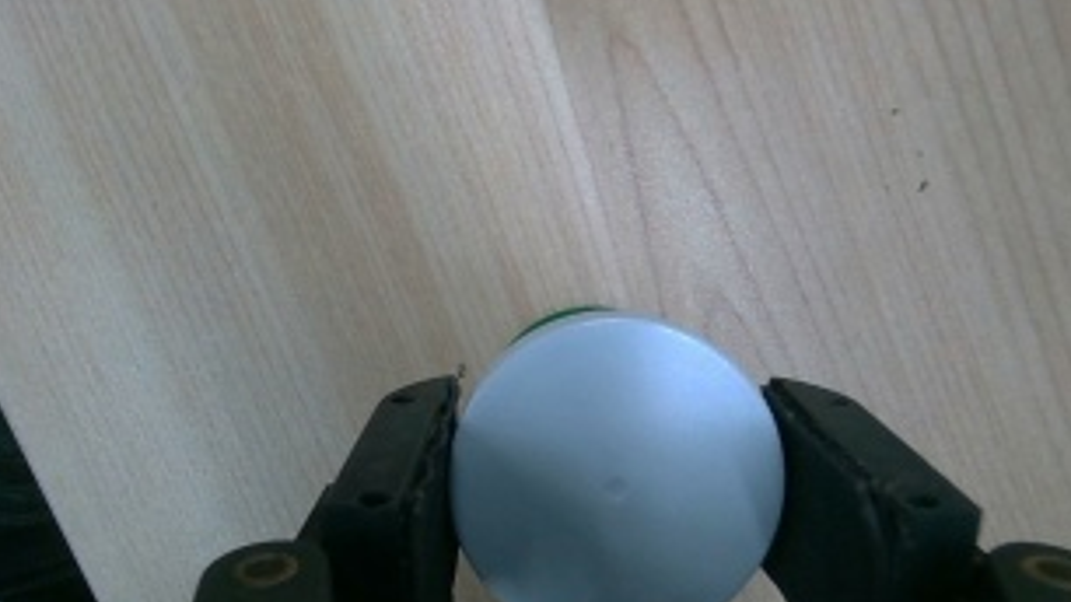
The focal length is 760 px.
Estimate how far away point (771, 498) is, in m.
0.09
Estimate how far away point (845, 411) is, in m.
0.09
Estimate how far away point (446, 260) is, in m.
0.14
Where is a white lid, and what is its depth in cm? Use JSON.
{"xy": [614, 446], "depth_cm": 8.4}
